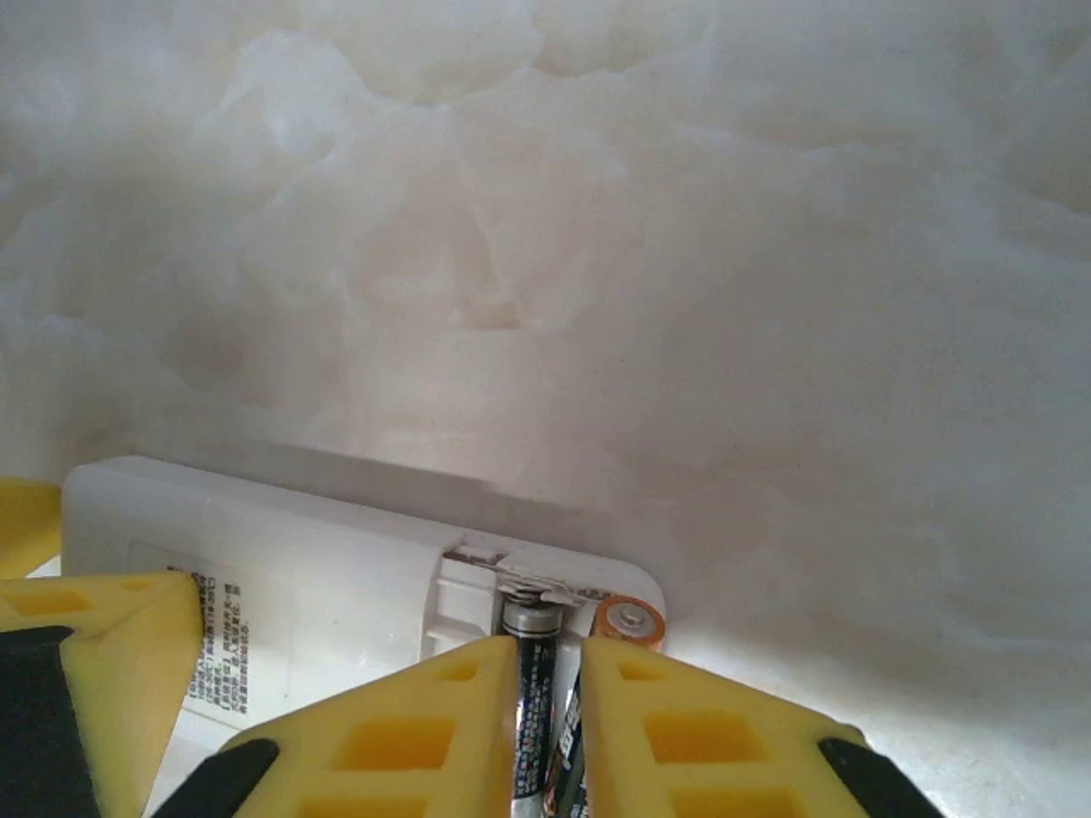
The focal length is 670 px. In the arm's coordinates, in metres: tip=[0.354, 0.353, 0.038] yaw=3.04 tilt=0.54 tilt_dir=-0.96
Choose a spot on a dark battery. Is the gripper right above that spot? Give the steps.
Dark battery: pixel (532, 673)
Going straight down, the gripper lands at: (583, 632)
Offset right in the image ≈ -0.007 m
Offset up in the image ≈ -0.007 m
Image right, in the arm's axes = (cos(yaw), sin(yaw)) = (cos(3.04), sin(3.04)) = (-0.995, 0.101)
Image up, in the arm's axes = (-sin(yaw), cos(yaw)) = (-0.101, -0.995)
Move = offset right · image right + offset up · image up = -0.007 · (-0.995, 0.101) + (-0.007) · (-0.101, -0.995) = (0.008, 0.006) m
New position = tip + move = (0.354, 0.353) + (0.008, 0.006) = (0.362, 0.359) m
Distance to move = √(0.008² + 0.006²) = 0.010 m
Lined up (within 0.02 m)? 0.010 < 0.02, so yes
